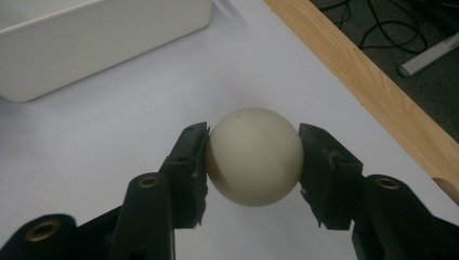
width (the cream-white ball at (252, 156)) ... 0.038 m
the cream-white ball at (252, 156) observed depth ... 0.082 m
